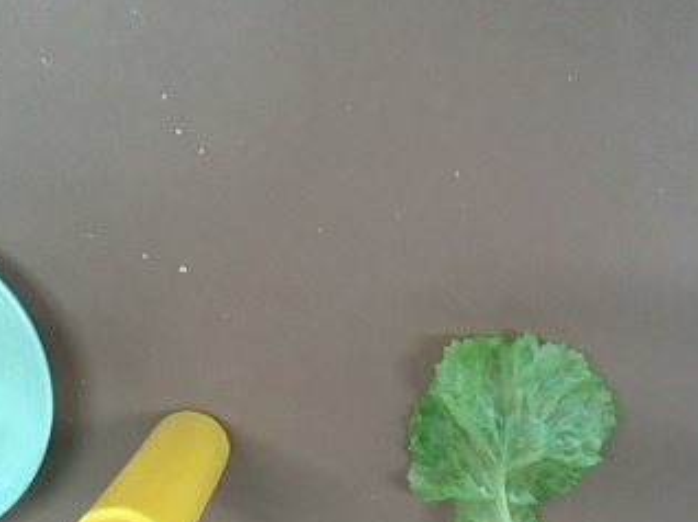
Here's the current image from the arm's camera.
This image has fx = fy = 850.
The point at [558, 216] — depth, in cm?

About 46.1 centimetres from the camera.

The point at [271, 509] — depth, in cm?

About 50.9 centimetres from the camera.

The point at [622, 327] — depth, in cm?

About 47.1 centimetres from the camera.

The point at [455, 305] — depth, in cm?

About 47.6 centimetres from the camera.

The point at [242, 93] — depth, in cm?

About 46.1 centimetres from the camera.

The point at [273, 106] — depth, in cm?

About 46.1 centimetres from the camera.

